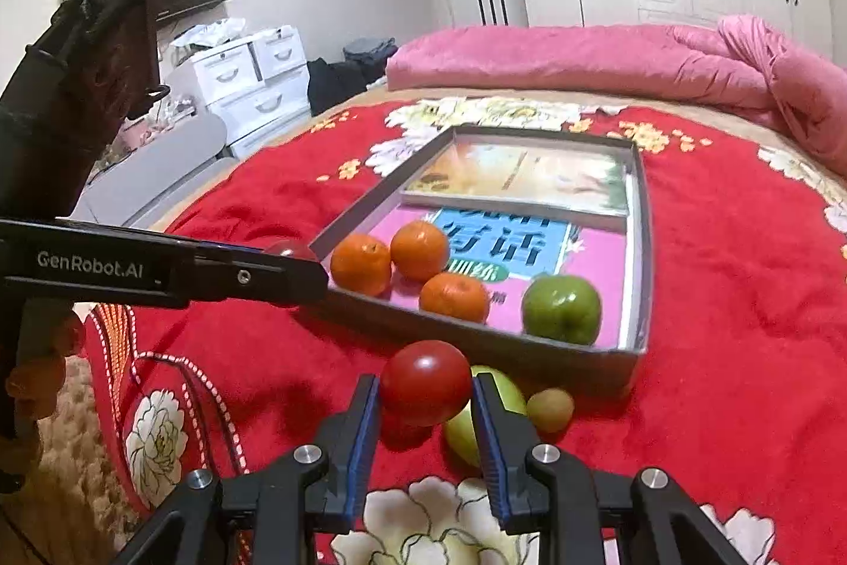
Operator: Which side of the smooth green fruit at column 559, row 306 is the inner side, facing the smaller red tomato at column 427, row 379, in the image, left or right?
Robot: Left.
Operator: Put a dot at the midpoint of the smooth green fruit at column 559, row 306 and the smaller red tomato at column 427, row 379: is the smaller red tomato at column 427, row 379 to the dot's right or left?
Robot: Left.
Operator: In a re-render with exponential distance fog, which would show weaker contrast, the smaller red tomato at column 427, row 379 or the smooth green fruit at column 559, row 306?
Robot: The smooth green fruit.
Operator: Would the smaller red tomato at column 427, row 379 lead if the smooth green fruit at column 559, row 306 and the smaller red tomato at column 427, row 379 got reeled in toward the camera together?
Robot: Yes.
